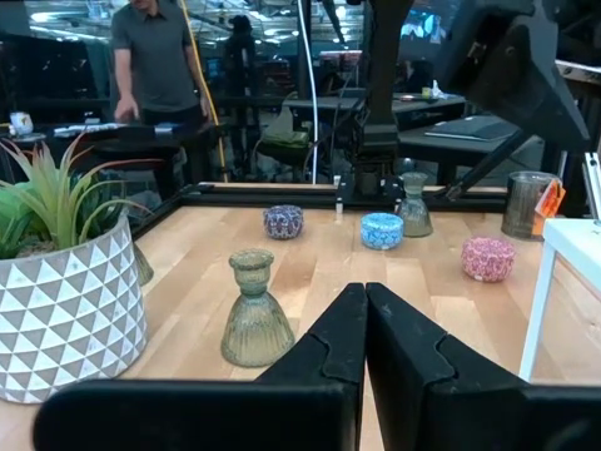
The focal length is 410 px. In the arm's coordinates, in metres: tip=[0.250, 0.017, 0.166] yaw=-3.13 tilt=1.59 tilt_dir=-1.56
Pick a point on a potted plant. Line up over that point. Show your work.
Potted plant: pixel (35, 267)
Spot straight below the gripper: below the picture
Offset right in the picture ≈ -0.211 m
Offset up in the picture ≈ 0.160 m
Picture right, in the arm's axes = (cos(yaw), sin(yaw)) = (cos(-3.13), sin(-3.13)) = (-1.000, -0.012)
Picture up, in the arm's axes = (-sin(yaw), cos(yaw)) = (0.012, -1.000)
Move = offset right * picture right + offset up * picture up = -0.211 * (-1.000, -0.012) + 0.160 * (0.012, -1.000) = (0.213, -0.157) m
Goal = tip + move = (0.250, 0.017) + (0.213, -0.157) = (0.463, -0.140) m
Distance to move = sqrt(0.213^2 + (-0.157)^2) = 0.265 m
Lined up before the move (within 0.02 m)? 0.265 >= 0.02, so no
